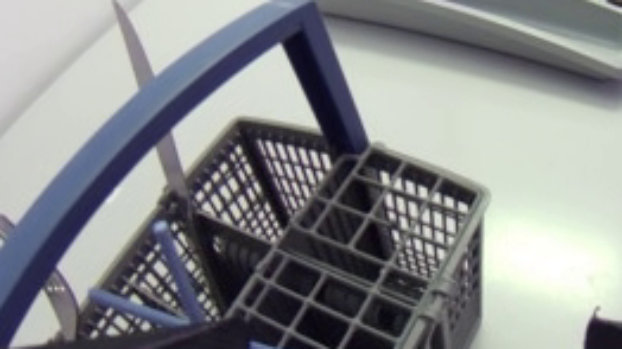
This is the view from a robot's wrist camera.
Prompt: How far off is the basket @ column 390, row 267 from whoever took this picture? (in millimetres)
Response: 209 mm

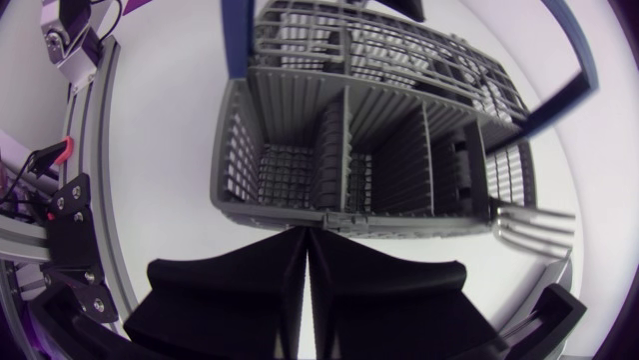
Prompt: How far off is the spot at pixel column 138, row 38 from whoever took this picture? (in millimetres)
Response: 277 mm

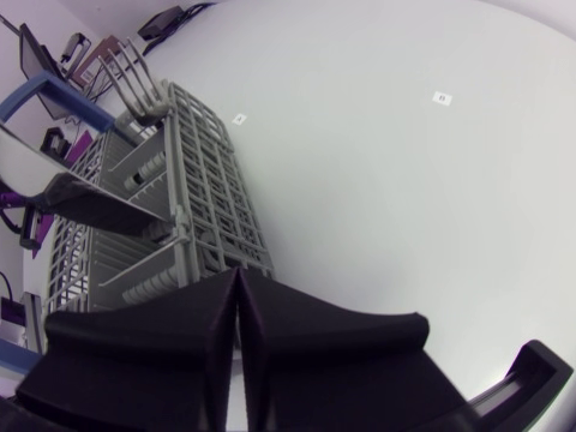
Prompt: How far off is the spot at pixel column 285, row 354 from whoever took this picture? (in millimetres)
Response: 39 mm

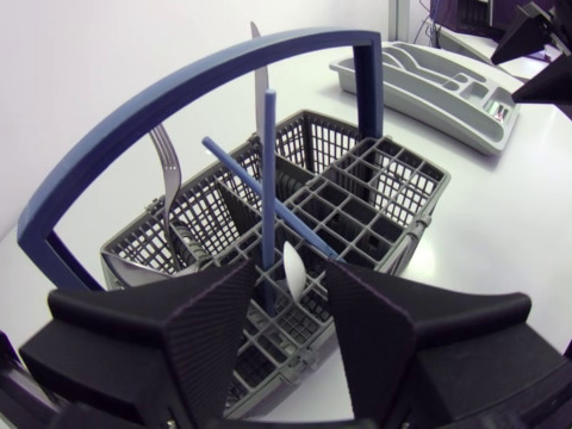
Prompt: How far off is the spot at pixel column 355, row 114 from whoever took this picture? (in millimetres)
Response: 437 mm

